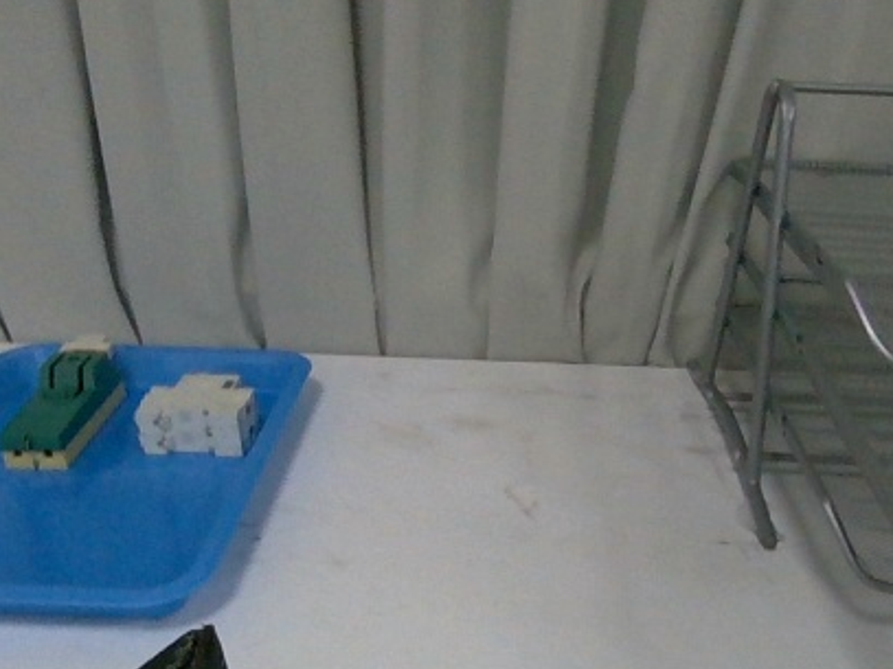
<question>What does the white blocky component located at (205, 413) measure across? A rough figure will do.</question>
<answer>8 centimeters.</answer>
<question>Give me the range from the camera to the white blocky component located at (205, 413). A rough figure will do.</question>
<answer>63 centimeters.</answer>
